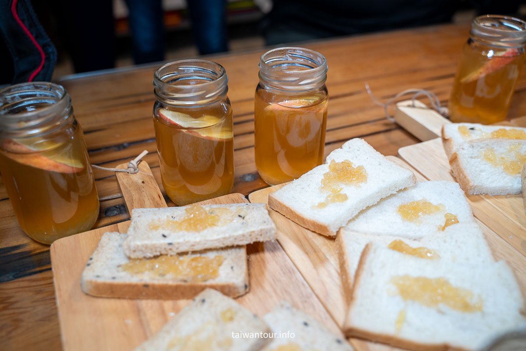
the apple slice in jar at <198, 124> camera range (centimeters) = 43.3
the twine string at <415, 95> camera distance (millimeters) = 597
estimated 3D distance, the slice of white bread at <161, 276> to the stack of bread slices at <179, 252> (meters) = 0.024
